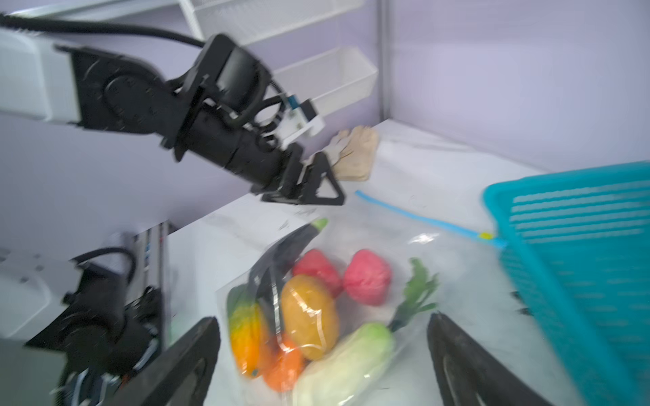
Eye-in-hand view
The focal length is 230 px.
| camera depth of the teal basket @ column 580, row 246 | 31.9 cm. |
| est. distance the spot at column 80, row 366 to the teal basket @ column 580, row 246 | 65.4 cm. |
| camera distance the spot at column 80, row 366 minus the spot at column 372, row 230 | -16.3 cm. |
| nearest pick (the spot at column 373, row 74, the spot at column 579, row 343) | The spot at column 579, row 343. |
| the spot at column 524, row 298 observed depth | 27.9 cm. |
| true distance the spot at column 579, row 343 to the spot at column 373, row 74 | 49.4 cm. |
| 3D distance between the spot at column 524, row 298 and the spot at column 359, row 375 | 22.1 cm. |
